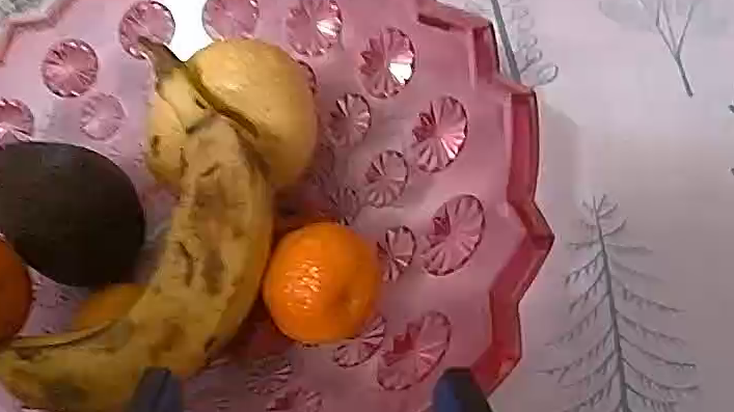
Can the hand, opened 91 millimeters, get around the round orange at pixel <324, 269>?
Yes.

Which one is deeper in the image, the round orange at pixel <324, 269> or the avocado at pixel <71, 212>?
The avocado.

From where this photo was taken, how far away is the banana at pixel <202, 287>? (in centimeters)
19.4 centimeters.

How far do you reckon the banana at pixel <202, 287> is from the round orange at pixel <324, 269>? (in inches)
1.5 inches.

